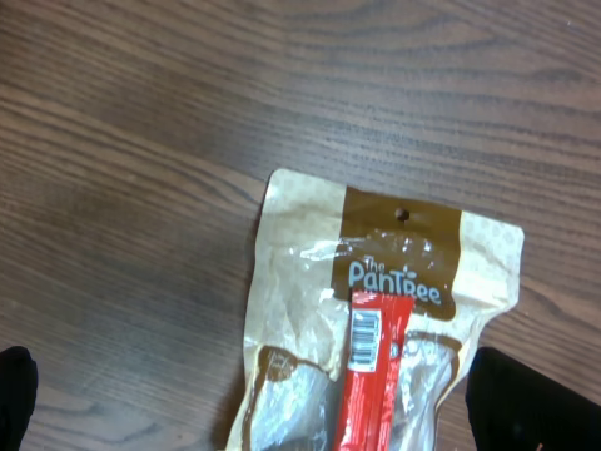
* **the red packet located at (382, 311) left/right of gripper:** right
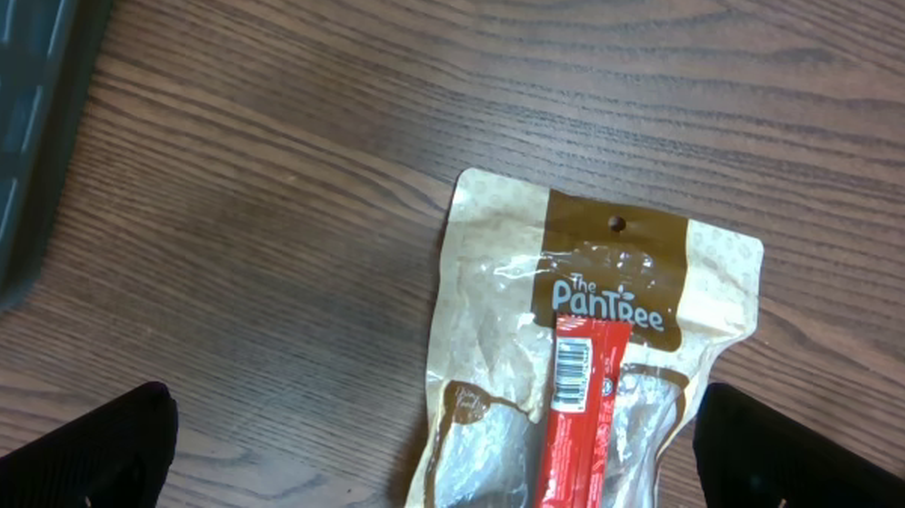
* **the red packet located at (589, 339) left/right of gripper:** right
